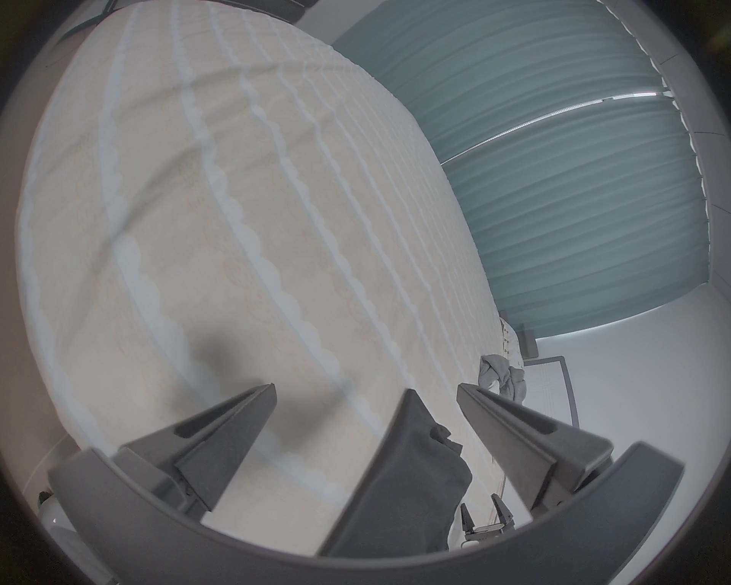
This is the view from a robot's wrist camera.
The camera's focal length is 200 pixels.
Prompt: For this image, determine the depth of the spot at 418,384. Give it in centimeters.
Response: 25.0 centimeters

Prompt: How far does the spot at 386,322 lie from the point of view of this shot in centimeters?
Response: 22.7 centimeters

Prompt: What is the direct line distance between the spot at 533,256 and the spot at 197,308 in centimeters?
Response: 181.3 centimeters

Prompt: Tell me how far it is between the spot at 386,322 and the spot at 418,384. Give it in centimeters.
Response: 10.6 centimeters

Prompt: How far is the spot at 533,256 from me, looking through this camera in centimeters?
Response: 121.2 centimeters

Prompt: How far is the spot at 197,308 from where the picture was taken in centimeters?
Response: 9.4 centimeters

